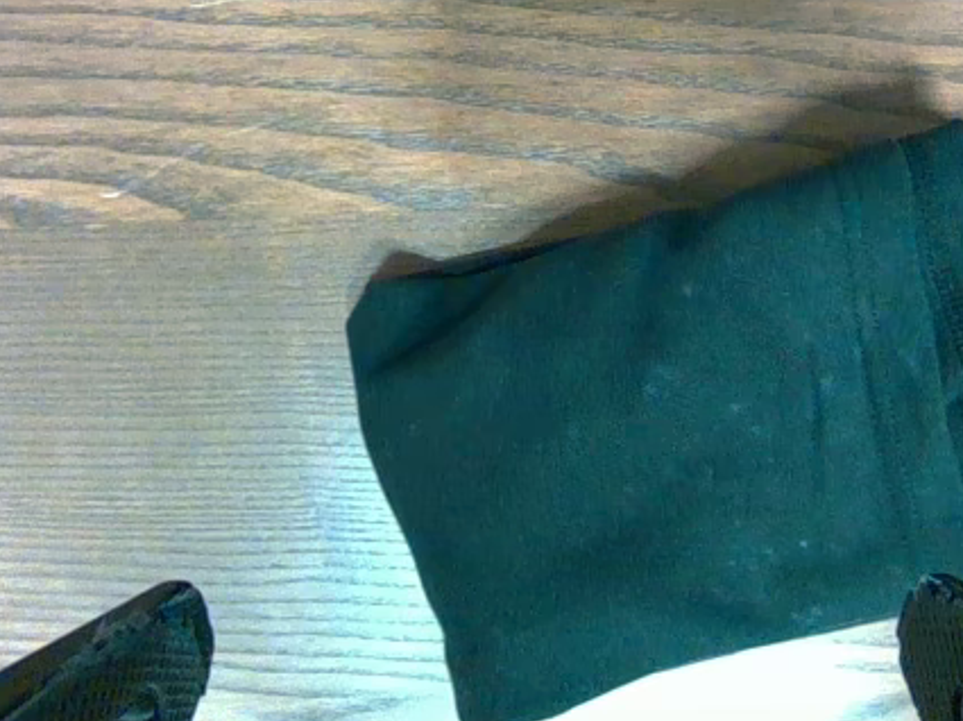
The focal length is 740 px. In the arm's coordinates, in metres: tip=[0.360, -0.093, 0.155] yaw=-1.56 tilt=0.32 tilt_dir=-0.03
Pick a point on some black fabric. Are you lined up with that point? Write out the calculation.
Black fabric: at (742, 411)
Spot straight below the gripper: (550, 408)
Error right in the image ≈ 0.057 m
Error up in the image ≈ 0.000 m
Image right, in the arm's axes = (cos(yaw), sin(yaw)) = (cos(-1.56), sin(-1.56)) = (0.011, -1.000)
Image up, in the arm's axes = (-sin(yaw), cos(yaw)) = (1.000, 0.011)
Move = error right * image right + error up * image up = 0.057 * (0.011, -1.000) + 0.000 * (1.000, 0.011) = (0.001, -0.057) m
Target = tip + move = (0.360, -0.093) + (0.001, -0.057) = (0.361, -0.150) m
Distance to move = sqrt(0.001^2 + (-0.057)^2) = 0.057 m
Lined up (within 0.02 m)? 0.057 >= 0.02, so no
